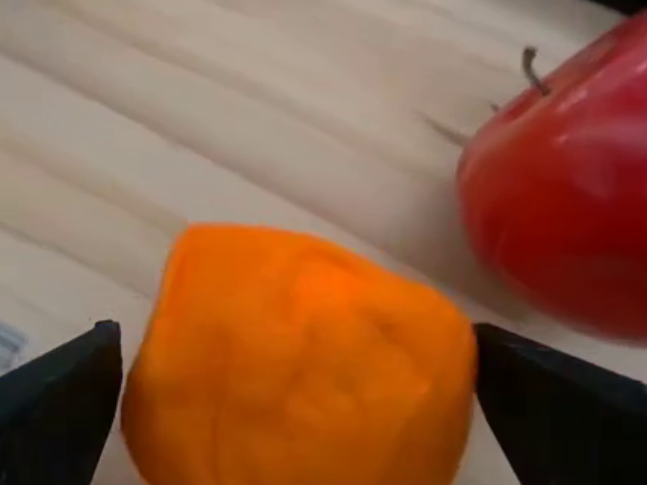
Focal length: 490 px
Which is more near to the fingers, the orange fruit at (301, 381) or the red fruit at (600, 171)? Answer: orange fruit
